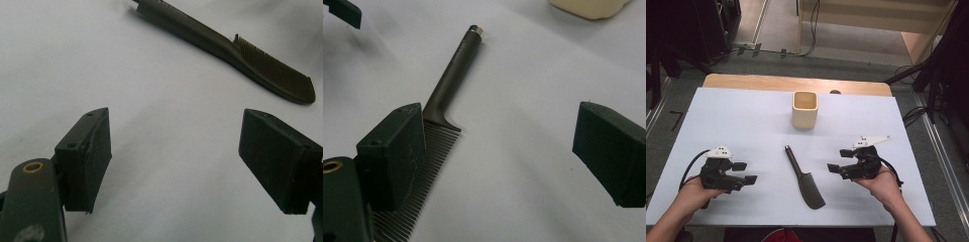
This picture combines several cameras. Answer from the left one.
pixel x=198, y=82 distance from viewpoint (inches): 7.7
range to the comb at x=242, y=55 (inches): 8.6
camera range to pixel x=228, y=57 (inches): 8.5
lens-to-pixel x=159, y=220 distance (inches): 5.1
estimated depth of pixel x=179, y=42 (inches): 8.3
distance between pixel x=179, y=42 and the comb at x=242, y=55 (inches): 2.5
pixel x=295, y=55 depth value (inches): 11.0
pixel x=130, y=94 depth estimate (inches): 6.5
